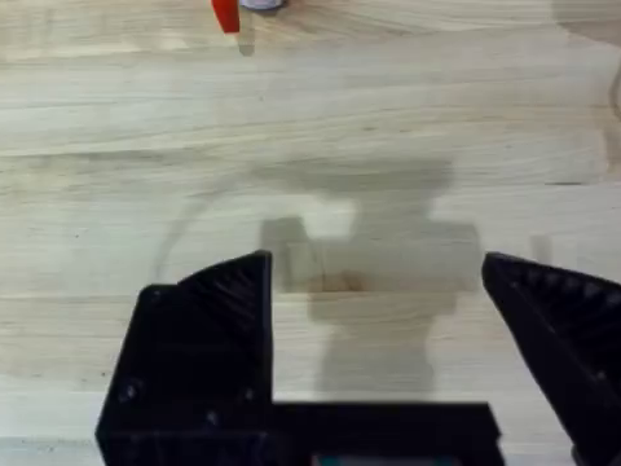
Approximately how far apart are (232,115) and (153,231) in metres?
0.132

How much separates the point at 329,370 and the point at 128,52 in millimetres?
354

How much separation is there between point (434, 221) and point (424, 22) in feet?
0.589

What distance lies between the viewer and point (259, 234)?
17.16 inches

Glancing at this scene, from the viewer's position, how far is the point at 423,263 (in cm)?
43.4

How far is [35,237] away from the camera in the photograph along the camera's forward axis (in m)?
0.438

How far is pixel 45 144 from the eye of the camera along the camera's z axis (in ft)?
1.438

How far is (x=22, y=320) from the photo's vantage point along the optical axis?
0.438m

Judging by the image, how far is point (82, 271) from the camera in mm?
437

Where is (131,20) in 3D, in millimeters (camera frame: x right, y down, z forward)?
(-171, -203, 439)

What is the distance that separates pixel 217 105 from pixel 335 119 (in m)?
0.111

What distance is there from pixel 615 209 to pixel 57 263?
51.1 cm

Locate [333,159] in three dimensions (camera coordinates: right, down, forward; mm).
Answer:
(20, -67, 436)

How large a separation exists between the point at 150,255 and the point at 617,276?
1.373 ft

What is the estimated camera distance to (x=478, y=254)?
43.3 centimetres

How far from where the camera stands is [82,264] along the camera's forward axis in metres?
0.437

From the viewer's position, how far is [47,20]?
0.440 metres

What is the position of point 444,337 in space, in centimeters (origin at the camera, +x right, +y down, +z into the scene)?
(11.9, 9.4, 43.4)
